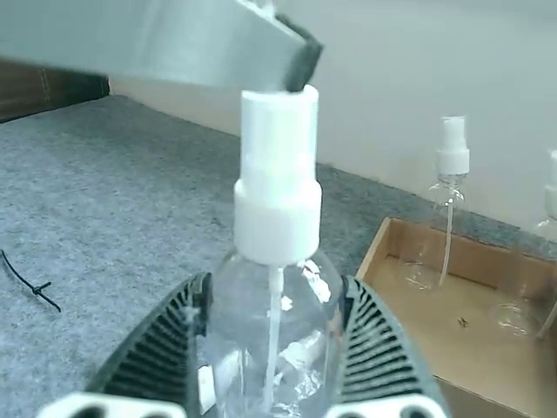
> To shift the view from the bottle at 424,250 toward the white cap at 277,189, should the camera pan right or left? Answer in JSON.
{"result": "left"}
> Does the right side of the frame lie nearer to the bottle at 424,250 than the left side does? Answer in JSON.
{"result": "yes"}
